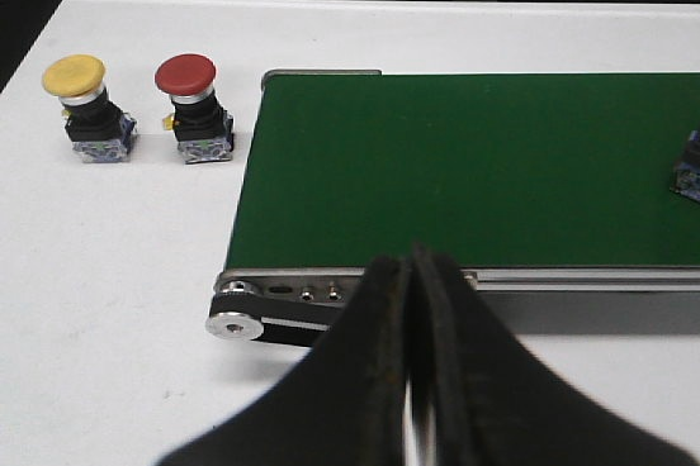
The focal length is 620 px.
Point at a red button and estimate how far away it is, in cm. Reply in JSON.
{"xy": [187, 74], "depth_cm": 40.7}
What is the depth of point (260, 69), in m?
0.524
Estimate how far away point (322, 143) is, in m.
0.375
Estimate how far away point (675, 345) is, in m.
0.364
